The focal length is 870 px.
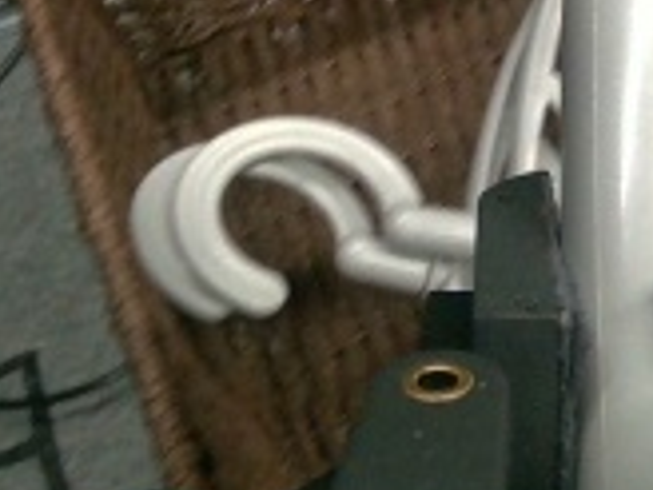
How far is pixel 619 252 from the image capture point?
8.0 cm

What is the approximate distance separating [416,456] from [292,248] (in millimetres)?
241

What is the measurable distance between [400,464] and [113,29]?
0.267 meters

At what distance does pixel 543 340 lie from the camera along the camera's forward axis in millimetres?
77

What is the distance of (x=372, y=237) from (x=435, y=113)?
3.34 inches

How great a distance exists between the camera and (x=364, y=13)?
34.2 cm

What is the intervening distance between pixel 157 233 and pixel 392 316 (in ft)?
0.318

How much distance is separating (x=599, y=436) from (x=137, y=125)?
232 millimetres

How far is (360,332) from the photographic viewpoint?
0.947 ft

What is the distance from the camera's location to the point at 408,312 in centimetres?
28.8

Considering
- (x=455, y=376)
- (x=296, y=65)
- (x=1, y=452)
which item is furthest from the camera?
(x=1, y=452)

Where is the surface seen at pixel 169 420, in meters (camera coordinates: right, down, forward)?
(-0.026, 0.031, 0.164)

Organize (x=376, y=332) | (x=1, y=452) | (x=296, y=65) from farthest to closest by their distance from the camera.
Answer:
(x=1, y=452) > (x=296, y=65) > (x=376, y=332)

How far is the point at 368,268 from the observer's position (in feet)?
0.812

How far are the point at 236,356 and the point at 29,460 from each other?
851 mm

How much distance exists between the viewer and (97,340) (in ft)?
3.624

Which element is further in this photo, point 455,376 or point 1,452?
point 1,452

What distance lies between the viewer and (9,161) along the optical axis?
1237mm

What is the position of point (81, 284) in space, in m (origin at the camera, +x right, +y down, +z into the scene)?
(-0.285, 0.046, 1.141)

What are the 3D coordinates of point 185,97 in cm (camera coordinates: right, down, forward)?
(-5.0, -5.5, 33.7)

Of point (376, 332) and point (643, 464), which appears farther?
point (376, 332)

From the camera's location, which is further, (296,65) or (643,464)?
(296,65)

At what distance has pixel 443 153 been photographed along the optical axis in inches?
12.20
